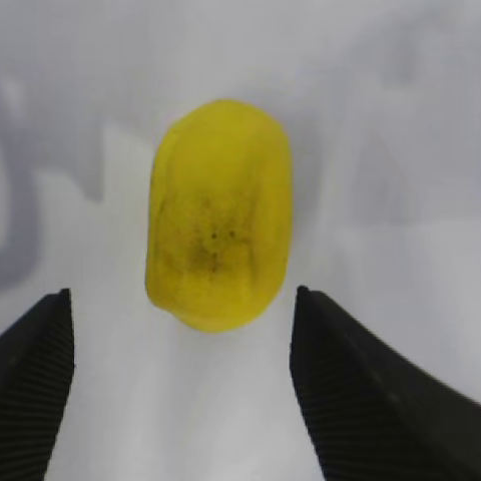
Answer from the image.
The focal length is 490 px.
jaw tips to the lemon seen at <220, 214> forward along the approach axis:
2 centimetres
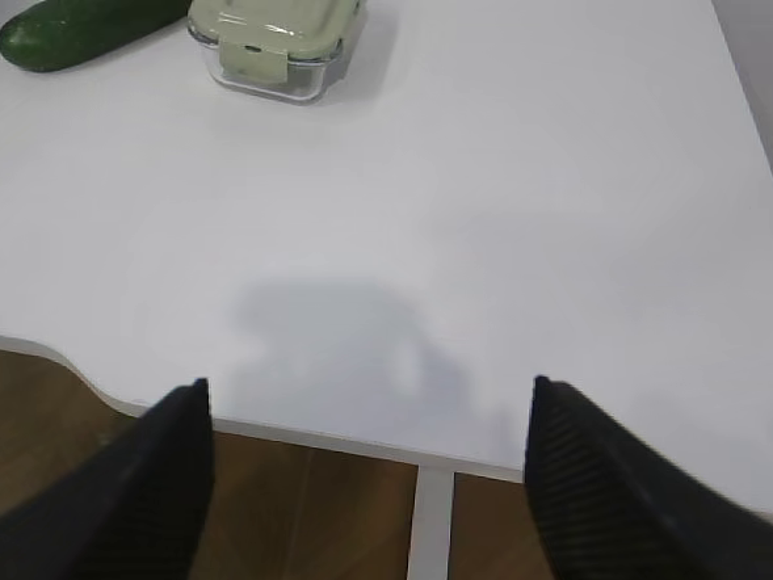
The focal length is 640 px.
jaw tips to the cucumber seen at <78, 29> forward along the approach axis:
38 centimetres
